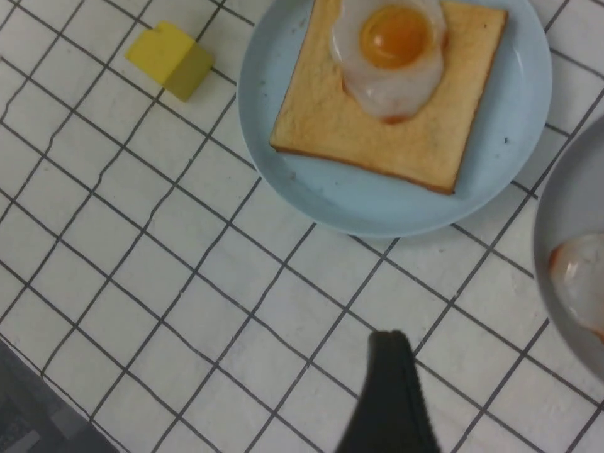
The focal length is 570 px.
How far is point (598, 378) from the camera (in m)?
0.301
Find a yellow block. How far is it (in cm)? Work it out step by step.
Position in the image: (167, 54)
Opposite edges: (154, 79), (188, 35)
Size in the image = √((188 - 154)² + (79 - 35)²) = 56 px
Actual size ≈ 3.5 cm
Depth = focal length × actual size / size in the image = 570 × 3.5 / 56 = 35.6 cm
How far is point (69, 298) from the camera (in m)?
0.403
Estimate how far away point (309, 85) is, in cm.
36.2
